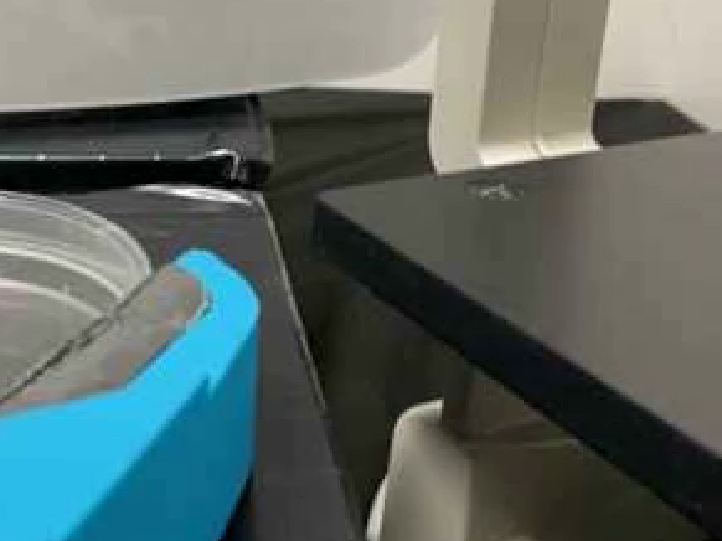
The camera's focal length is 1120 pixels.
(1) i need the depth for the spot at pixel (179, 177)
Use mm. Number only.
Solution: 263
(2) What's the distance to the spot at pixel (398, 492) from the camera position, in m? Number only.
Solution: 0.244
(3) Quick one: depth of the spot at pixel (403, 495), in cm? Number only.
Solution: 24.4
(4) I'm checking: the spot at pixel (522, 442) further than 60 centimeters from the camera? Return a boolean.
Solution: False
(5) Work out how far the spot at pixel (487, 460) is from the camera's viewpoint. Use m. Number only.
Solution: 0.231
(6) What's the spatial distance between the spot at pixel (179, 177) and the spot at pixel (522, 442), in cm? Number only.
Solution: 9.8
